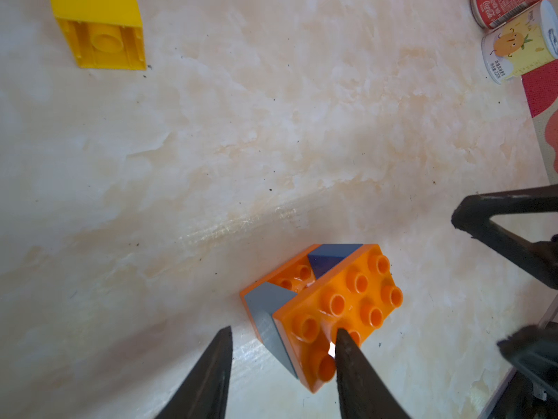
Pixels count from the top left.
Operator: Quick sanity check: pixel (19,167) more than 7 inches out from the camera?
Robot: Nope.
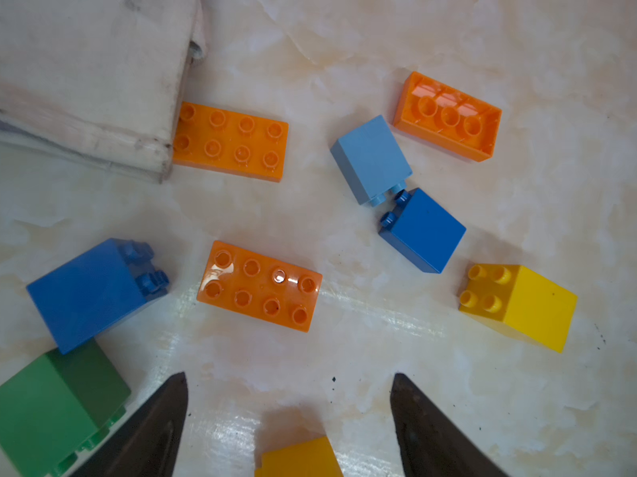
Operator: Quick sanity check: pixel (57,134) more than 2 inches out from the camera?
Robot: Yep.
